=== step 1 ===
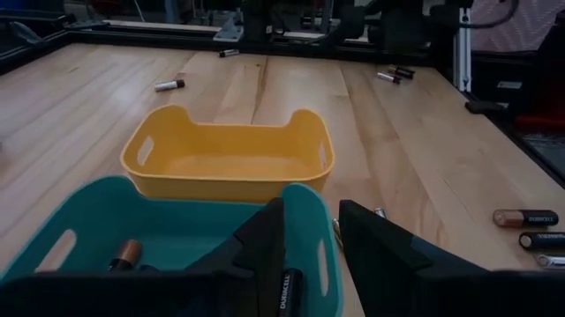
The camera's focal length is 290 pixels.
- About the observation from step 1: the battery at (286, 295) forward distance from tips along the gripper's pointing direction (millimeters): 39
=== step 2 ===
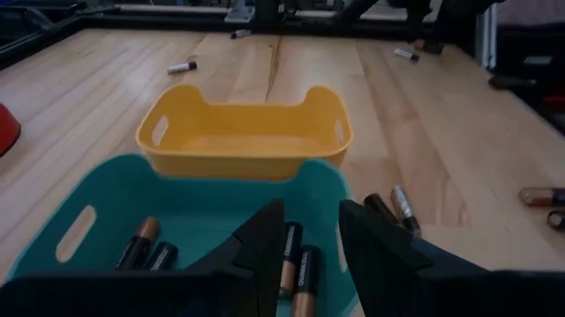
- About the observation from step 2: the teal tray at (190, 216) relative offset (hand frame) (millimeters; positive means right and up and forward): (-80, -56, 89)
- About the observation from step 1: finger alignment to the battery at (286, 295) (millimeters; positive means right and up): (-9, -81)
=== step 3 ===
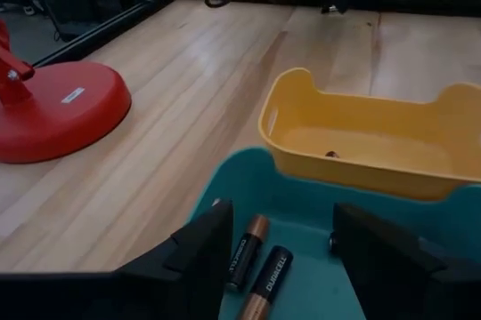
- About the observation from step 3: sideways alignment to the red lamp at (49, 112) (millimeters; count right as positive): -204
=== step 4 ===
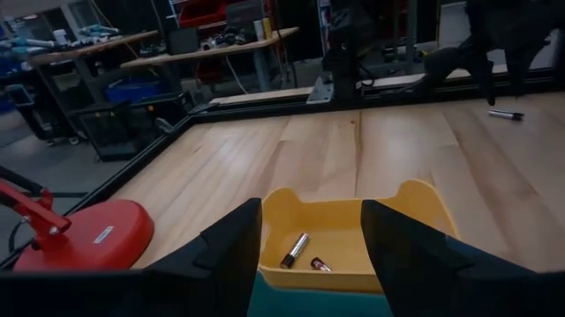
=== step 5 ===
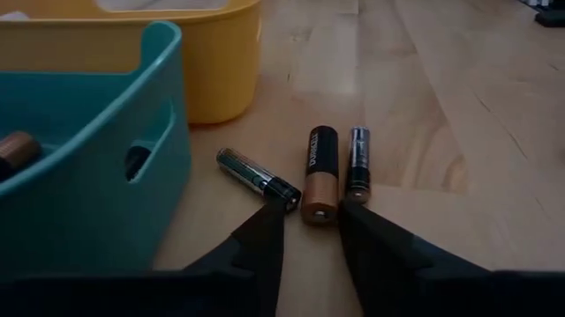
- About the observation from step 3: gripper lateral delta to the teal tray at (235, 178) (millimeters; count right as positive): -22
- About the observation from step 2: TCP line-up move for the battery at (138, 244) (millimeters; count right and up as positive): (-105, -58)
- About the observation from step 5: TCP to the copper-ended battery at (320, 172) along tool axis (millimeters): 10
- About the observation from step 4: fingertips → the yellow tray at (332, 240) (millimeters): 193
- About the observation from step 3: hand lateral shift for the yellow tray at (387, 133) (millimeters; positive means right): 105
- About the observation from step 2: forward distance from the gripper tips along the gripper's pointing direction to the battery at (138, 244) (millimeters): 58
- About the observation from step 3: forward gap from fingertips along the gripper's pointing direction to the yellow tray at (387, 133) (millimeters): 149
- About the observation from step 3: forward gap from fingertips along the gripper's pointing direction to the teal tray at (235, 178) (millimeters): 61
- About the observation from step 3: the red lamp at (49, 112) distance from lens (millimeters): 267
